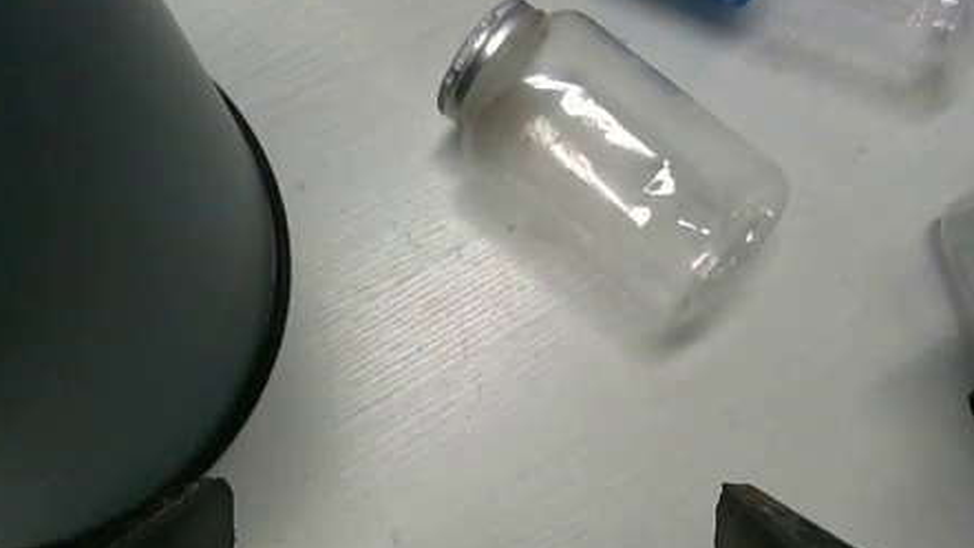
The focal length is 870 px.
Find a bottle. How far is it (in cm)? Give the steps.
Position in the image: (601, 160)
Edges: (543, 229), (663, 79)
Size in the image = √((663 − 543)² + (229 − 79)²) = 192 px
Physical size ≈ 7.7 cm
Depth = focal length × physical size / size in the image = 870 × 7.7 / 192 = 34.9 cm
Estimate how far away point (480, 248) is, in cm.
36.7
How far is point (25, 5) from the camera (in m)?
0.14
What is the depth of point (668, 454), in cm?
36.4
